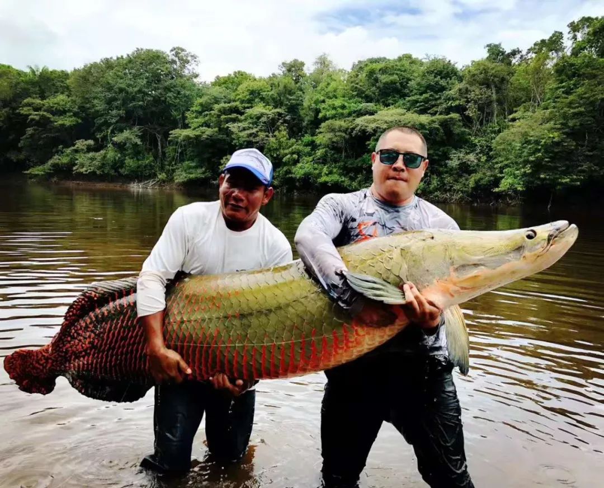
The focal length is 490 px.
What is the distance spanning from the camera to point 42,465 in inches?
121

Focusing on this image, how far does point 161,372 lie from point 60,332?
0.77 meters

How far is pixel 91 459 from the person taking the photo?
3.21 metres

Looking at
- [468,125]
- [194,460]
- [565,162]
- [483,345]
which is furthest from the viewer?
[468,125]

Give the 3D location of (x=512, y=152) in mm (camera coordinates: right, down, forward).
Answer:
(12378, -5389, 28969)

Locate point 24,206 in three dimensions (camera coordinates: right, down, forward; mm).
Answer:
(-11387, -1548, 20156)

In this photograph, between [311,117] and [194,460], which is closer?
[194,460]

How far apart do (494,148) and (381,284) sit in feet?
103

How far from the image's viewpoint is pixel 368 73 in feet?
125

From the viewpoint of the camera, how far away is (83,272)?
27.6 ft

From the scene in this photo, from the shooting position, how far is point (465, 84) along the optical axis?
109 feet

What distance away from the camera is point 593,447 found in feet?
11.8

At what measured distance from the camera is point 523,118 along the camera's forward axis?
29703 millimetres

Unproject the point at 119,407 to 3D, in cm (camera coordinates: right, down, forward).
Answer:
(-147, 132, 396)

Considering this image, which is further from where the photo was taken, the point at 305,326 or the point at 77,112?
the point at 77,112

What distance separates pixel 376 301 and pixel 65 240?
1123cm

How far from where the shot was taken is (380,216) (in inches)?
105

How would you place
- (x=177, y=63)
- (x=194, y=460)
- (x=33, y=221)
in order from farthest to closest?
(x=177, y=63), (x=33, y=221), (x=194, y=460)

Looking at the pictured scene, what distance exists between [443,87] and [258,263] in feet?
115

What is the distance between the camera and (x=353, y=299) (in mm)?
2188

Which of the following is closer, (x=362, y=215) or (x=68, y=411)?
(x=362, y=215)

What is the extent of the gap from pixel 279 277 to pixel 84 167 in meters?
49.6

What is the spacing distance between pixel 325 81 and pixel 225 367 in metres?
42.8
